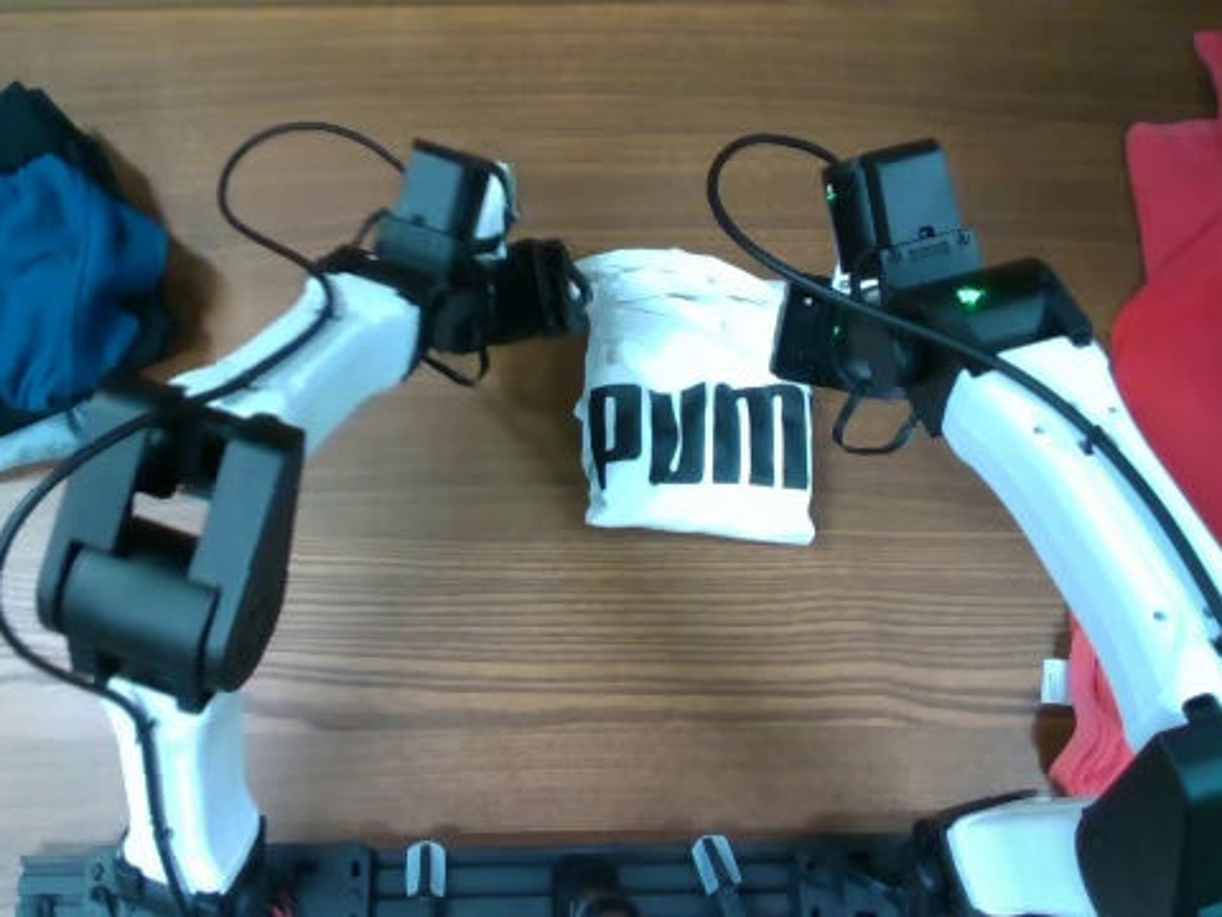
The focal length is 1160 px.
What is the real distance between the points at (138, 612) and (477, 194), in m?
0.367
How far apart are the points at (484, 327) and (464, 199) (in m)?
0.106
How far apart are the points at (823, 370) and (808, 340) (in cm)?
2.1
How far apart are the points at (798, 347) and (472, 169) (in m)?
0.233
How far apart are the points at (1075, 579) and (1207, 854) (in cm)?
11.6
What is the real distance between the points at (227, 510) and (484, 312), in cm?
34.8
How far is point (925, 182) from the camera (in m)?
0.590
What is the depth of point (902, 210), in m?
0.590
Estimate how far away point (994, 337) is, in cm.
52.6
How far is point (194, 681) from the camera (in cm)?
50.8
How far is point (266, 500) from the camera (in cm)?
49.1
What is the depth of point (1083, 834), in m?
0.484
